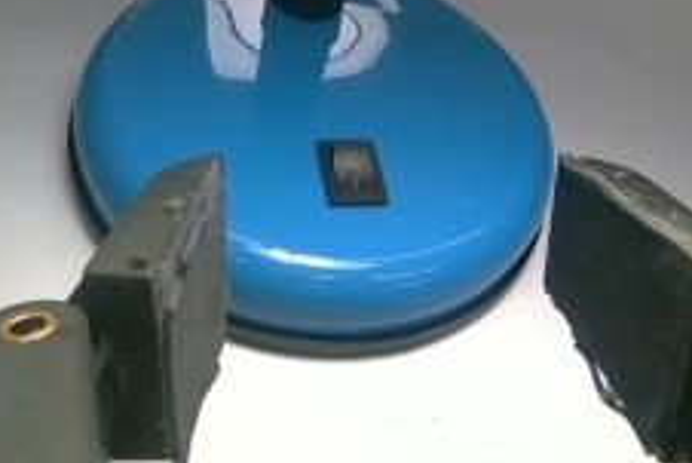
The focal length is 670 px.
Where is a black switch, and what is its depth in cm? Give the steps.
Pixel: (350, 164)
Endpoints: (323, 173), (381, 173)
Span in the image = 381 - 323 = 58 px
Real span ≈ 1.5 cm
Distance from the camera = focal length · real span / span in the image = 670 · 1.5 / 58 = 17.3 cm
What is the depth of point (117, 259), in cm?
7.3
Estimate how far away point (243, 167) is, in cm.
16.7
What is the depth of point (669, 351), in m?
0.077
